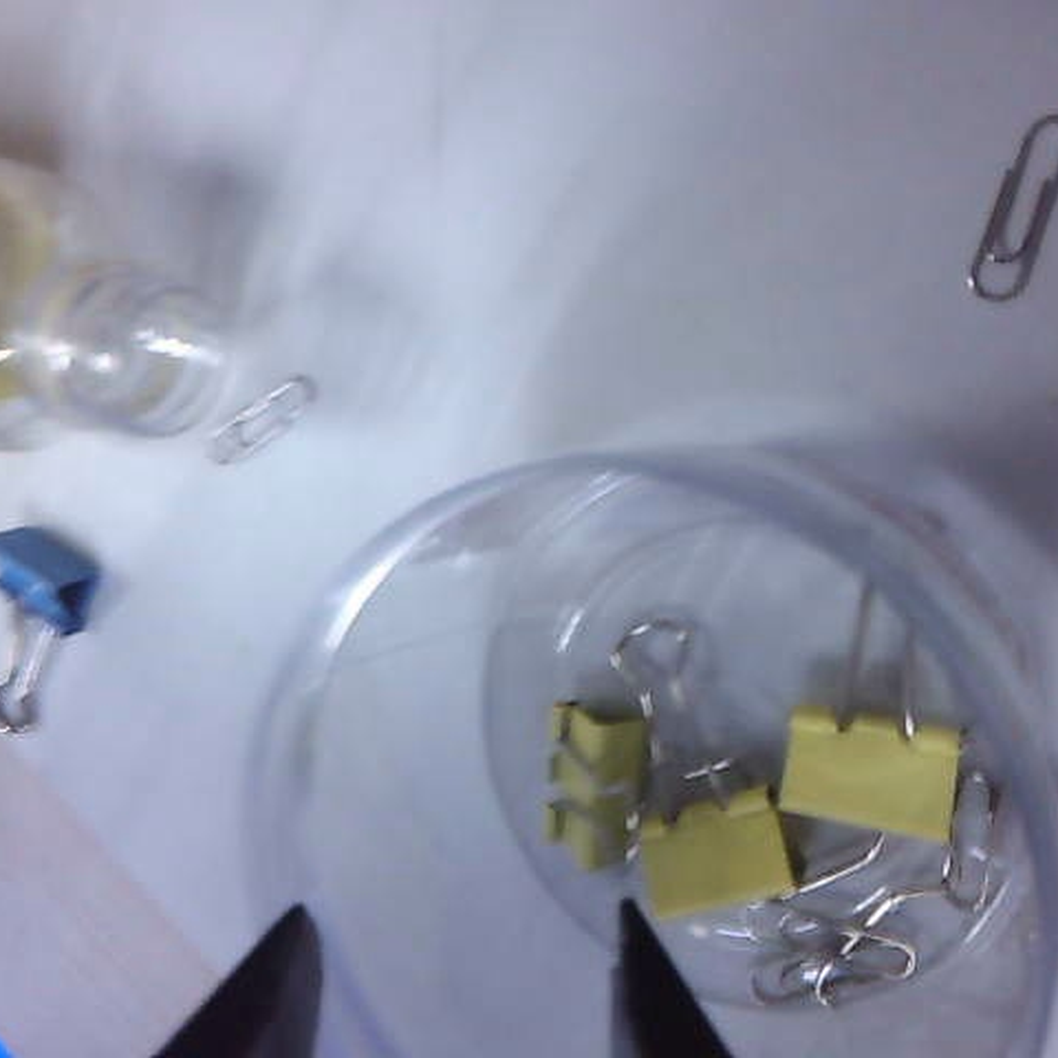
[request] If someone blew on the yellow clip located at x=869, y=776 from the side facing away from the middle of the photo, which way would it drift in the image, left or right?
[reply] Left.
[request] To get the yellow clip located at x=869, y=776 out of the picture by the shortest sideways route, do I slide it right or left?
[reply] Right.
